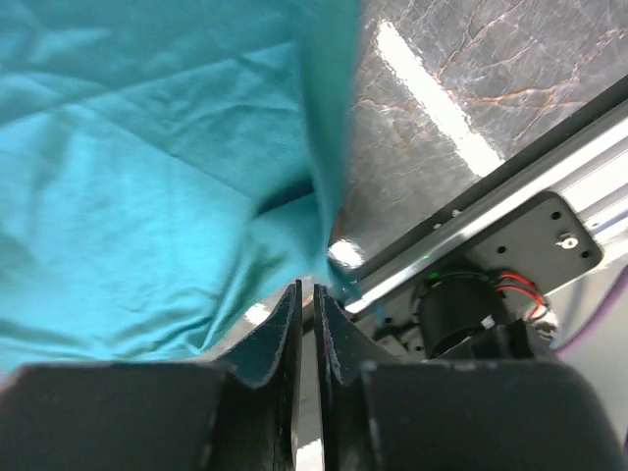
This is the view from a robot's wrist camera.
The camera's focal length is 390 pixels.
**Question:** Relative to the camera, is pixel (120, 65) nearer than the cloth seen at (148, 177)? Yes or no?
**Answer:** yes

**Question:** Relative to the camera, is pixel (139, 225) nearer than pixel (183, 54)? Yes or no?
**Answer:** no

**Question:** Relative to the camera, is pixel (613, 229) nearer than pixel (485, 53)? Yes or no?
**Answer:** no

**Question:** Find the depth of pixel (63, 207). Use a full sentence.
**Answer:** Relative to the camera, pixel (63, 207) sits at a depth of 0.295 meters.

